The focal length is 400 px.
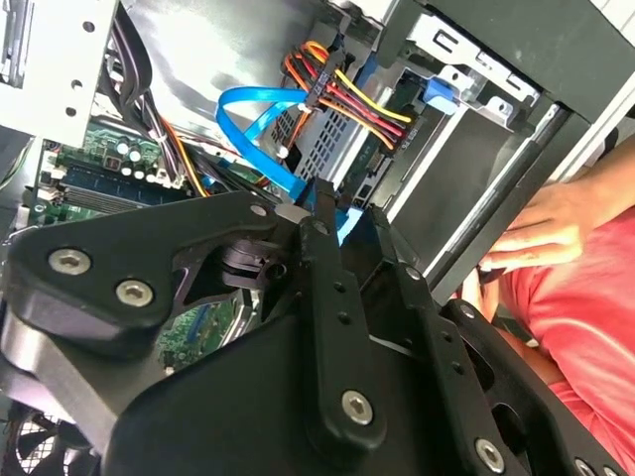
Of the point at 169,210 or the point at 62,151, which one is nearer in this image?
the point at 169,210

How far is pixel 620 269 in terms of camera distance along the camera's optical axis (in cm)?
56.0

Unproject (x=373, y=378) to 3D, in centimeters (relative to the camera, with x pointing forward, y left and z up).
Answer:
(7.0, -1.0, -2.5)

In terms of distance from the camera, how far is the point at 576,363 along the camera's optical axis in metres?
0.603

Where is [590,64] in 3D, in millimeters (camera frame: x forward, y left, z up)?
(182, -129, 80)

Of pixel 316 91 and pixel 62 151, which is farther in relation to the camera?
pixel 62 151

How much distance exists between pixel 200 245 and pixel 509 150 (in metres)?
0.189

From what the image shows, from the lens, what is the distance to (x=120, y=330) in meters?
0.063

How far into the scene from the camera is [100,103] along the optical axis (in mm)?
276

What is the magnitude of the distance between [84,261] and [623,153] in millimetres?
618

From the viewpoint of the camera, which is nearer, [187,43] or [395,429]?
[395,429]

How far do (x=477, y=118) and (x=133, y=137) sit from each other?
242mm

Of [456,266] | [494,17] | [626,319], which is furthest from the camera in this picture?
[626,319]

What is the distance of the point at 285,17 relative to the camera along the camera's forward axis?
0.291 metres

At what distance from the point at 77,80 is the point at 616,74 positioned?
0.238 metres

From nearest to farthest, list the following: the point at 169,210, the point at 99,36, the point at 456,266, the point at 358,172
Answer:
1. the point at 169,210
2. the point at 99,36
3. the point at 358,172
4. the point at 456,266

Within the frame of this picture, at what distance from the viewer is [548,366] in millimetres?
670

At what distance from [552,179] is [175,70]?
442 millimetres

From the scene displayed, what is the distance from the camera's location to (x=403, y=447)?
2.64 inches

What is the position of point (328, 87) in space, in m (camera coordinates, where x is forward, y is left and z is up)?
(0.177, -0.006, 0.067)

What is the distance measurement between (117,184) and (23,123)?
0.528 ft

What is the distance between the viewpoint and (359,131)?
199mm

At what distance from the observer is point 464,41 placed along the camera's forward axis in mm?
162
